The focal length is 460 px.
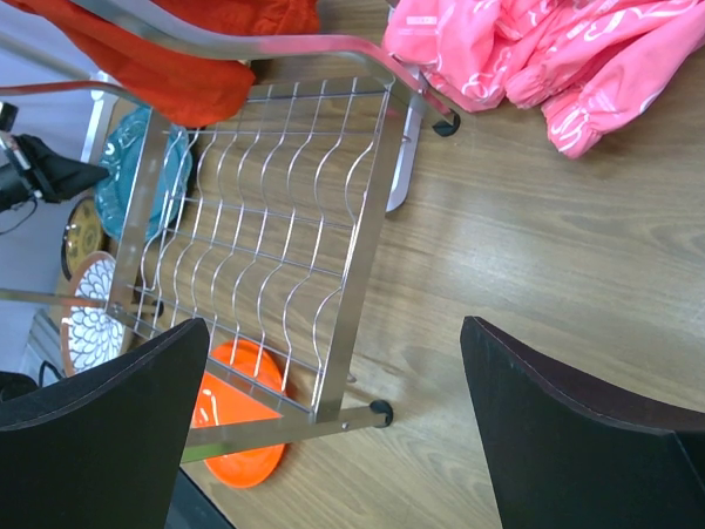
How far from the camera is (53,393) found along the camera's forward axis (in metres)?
0.09

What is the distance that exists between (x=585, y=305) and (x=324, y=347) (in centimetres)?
23.7

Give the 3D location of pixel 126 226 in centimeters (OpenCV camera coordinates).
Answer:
(-29.3, -4.9, 59.2)

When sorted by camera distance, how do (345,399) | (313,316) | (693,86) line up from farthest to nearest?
(313,316), (345,399), (693,86)

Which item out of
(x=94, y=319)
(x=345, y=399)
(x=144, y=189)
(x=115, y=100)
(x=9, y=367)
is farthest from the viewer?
(x=9, y=367)

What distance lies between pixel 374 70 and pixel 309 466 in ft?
1.17

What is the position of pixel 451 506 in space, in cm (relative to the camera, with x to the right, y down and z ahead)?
(7.7, 18.8, 35.5)

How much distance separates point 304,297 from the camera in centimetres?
47.7

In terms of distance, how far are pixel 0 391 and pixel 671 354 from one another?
2.465 feet

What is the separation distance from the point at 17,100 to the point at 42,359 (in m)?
0.46

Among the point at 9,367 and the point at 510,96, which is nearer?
the point at 510,96

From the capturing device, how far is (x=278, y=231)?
515mm

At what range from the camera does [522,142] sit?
1.190 feet

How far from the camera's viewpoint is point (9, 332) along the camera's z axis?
0.87m

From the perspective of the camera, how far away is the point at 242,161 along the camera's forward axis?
0.56m

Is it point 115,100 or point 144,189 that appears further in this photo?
point 115,100

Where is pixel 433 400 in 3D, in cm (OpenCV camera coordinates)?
(6.6, 11.2, 37.7)

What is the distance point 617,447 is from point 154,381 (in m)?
0.10

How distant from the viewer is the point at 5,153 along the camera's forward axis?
637 millimetres

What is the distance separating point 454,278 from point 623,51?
0.19 metres

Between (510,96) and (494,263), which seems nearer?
(510,96)

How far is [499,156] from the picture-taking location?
1.223ft

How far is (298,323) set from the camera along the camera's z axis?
0.48 m
